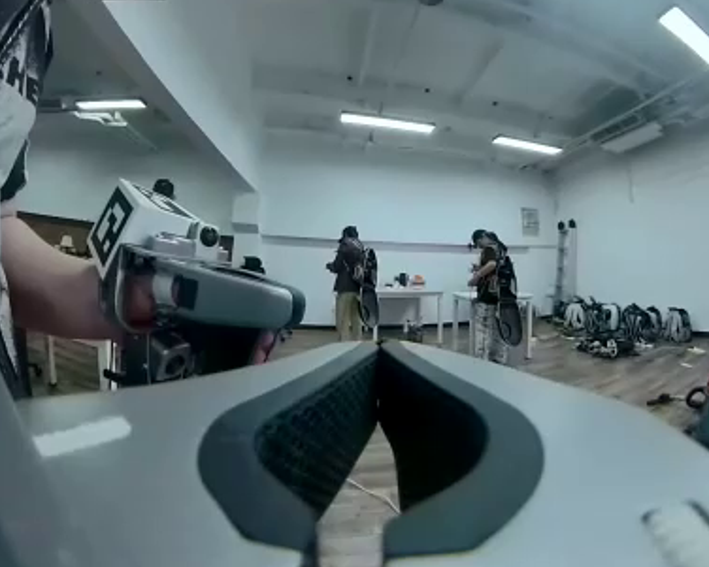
Question: For the log: distance between pixel [146, 25] and pixel [172, 289]? Give it in meters. Roughly is fine.
Answer: Around 1.9 m.

Question: how far between pixel [536, 302] and pixel [144, 142]
Give it in meters. Roughly is fine.
Answer: Around 7.7 m.

Question: Let me check the distance from pixel [319, 89] to pixel [332, 341]. Give it in meters. Roughly is fine.
Answer: Around 3.4 m.

Question: ok so pixel [332, 341] and pixel [536, 302], which one is further away from the camera in this shot
Answer: Pixel [536, 302].

Question: Camera distance of pixel [146, 25]? Give it in meters. Roughly is fine.
Answer: Around 1.0 m.

Question: Is pixel [319, 89] in excess of 2 m from the lens? Reply YES or NO.
Answer: YES.

Question: From the camera, how far is pixel [404, 217]? Give it in meters. Roughly is fine.
Answer: Around 4.7 m.

